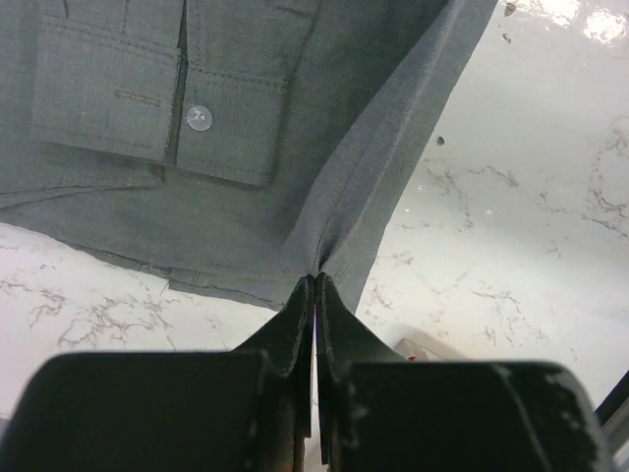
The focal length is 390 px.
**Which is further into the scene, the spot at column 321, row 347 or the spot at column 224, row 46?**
the spot at column 224, row 46

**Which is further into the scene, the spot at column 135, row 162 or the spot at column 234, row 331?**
the spot at column 234, row 331

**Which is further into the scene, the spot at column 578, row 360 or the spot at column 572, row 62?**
the spot at column 578, row 360

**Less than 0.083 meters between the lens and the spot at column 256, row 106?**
no

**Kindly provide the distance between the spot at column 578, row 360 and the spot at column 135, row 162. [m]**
0.297 meters

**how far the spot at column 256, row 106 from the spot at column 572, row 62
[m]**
0.155 meters

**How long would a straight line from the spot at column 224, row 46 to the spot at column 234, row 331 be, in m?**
0.162 meters

